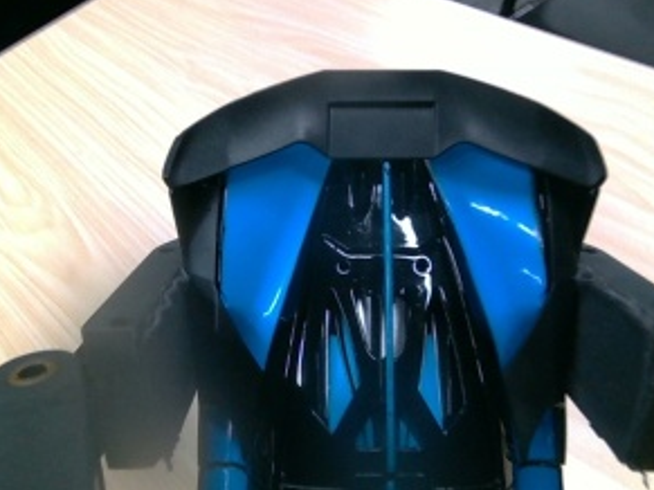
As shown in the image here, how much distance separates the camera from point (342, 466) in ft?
0.258

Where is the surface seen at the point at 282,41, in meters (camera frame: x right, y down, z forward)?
(-0.037, -0.170, 0.405)

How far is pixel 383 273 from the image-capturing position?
3.12 inches

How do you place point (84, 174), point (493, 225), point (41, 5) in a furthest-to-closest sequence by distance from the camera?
1. point (41, 5)
2. point (84, 174)
3. point (493, 225)

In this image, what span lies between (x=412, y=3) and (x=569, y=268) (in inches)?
15.44

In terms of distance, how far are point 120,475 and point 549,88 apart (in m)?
0.344

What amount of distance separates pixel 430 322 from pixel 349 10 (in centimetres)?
40.0

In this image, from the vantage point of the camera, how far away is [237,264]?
0.078 m

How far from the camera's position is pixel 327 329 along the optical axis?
3.16 inches

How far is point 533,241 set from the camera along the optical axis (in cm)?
7.7

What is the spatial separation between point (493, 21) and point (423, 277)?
37.0 centimetres

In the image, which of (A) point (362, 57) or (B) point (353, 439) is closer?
(B) point (353, 439)

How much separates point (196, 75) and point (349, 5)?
14.6 centimetres

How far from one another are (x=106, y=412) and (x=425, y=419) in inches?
1.86

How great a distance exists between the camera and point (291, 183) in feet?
0.258

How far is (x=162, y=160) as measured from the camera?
34.7 centimetres

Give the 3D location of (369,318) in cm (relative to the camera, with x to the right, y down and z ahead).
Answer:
(0.7, 1.2, 7.9)

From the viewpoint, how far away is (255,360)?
7.8 centimetres

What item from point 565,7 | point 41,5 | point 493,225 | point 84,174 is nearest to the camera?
point 493,225

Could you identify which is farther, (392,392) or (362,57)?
(362,57)

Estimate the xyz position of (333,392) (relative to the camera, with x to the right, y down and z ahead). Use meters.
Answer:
(0.001, 0.024, 0.079)

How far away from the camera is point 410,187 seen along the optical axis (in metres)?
0.079
